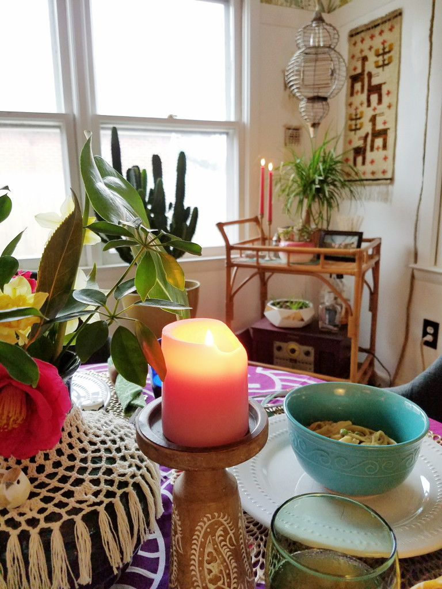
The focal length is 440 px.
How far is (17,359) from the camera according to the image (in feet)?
0.99

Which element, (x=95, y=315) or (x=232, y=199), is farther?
(x=232, y=199)

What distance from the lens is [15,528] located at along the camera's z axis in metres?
0.37

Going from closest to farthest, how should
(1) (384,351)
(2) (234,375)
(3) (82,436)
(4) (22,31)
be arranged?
(2) (234,375), (3) (82,436), (4) (22,31), (1) (384,351)

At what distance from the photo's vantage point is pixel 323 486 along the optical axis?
1.82 ft

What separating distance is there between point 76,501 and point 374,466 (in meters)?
0.31

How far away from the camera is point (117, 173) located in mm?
429

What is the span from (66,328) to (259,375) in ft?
2.08

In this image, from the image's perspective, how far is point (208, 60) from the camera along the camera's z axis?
87.4 inches

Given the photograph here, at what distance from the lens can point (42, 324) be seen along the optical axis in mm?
361

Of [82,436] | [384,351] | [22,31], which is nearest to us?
[82,436]

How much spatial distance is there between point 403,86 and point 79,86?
1.43 metres

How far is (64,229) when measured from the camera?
0.37m

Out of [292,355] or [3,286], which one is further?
[292,355]

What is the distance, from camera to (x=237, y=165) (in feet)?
7.66

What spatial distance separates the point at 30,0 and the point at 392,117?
1.65m

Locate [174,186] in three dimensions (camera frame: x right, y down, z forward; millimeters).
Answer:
(-240, -562, 2289)

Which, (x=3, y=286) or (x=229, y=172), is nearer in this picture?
(x=3, y=286)

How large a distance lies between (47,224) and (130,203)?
0.36ft

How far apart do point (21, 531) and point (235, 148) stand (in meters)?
2.20

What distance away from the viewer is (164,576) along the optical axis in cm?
48

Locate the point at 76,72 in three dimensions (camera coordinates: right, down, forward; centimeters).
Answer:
(-63, -96, 191)

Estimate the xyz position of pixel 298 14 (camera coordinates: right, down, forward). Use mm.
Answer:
(398, -1431, 2252)
